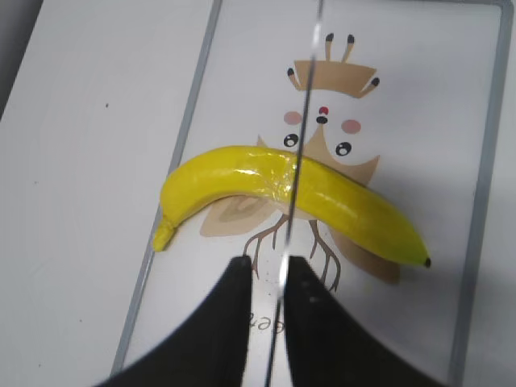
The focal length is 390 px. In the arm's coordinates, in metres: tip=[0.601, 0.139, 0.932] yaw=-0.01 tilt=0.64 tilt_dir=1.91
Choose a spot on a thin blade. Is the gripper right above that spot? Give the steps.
Thin blade: at (306, 103)
Spot straight below the gripper: (320, 283)
Gap right in the picture ≈ -0.005 m
Gap up in the picture ≈ 0.127 m
Picture right, in the arm's axes = (cos(yaw), sin(yaw)) = (cos(-0.01), sin(-0.01)) = (1.000, -0.010)
Picture up, in the arm's axes = (-sin(yaw), cos(yaw)) = (0.010, 1.000)
Move = gap right × picture right + gap up × picture up = -0.005 × (1.000, -0.010) + 0.127 × (0.010, 1.000) = (-0.004, 0.127) m
Target = tip + move = (0.601, 0.139) + (-0.004, 0.127) = (0.597, 0.266) m
Length of the move = √((-0.004)² + 0.127²) = 0.127 m
Lined up (within 0.02 m)? 0.127 ≥ 0.02, so no
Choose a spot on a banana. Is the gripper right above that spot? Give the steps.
Banana: at (226, 174)
Spot straight below the gripper: (320, 283)
Gap right in the picture ≈ -0.056 m
Gap up in the picture ≈ 0.068 m
Picture right, in the arm's axes = (cos(yaw), sin(yaw)) = (cos(-0.01), sin(-0.01)) = (1.000, -0.010)
Picture up, in the arm's axes = (-sin(yaw), cos(yaw)) = (0.010, 1.000)
Move = gap right × picture right + gap up × picture up = -0.056 × (1.000, -0.010) + 0.068 × (0.010, 1.000) = (-0.055, 0.069) m
Target = tip + move = (0.601, 0.139) + (-0.055, 0.069) = (0.546, 0.208) m
Length of the move = √((-0.055)² + 0.069²) = 0.088 m
Lined up (within 0.02 m)? 0.088 ≥ 0.02, so no
